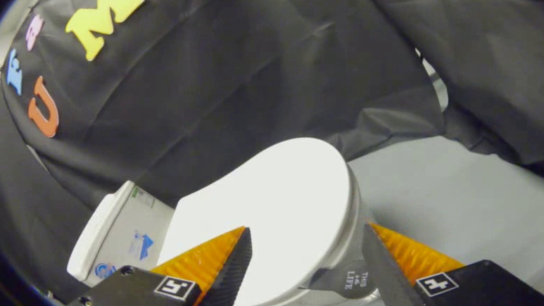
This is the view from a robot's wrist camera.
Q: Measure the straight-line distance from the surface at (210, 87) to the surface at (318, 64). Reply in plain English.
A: The actual distance between the surface at (210, 87) and the surface at (318, 64) is close to 0.471 metres.
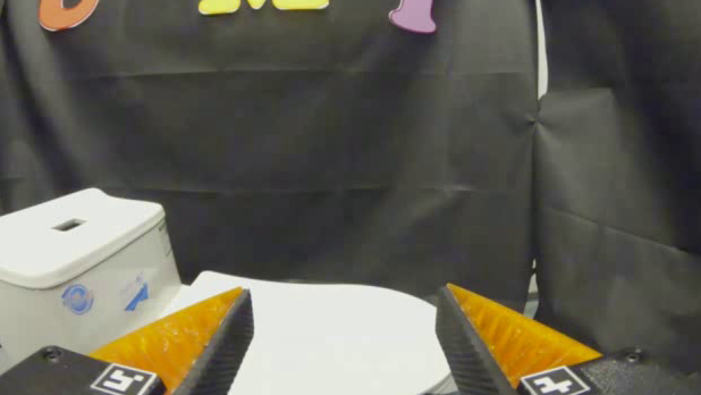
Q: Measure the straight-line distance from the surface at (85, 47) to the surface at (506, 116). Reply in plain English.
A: The actual distance between the surface at (85, 47) and the surface at (506, 116) is close to 1.468 metres.
